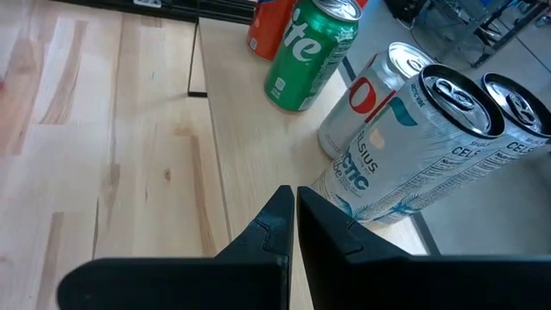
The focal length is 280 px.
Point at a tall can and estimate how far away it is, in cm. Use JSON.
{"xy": [397, 64], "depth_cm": 22.5}
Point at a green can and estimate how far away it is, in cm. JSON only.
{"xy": [322, 26], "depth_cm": 24.8}
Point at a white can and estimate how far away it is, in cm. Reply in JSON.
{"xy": [527, 114], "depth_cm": 17.5}
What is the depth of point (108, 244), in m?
0.322
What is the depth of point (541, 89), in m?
3.120
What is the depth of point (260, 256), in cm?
5.9
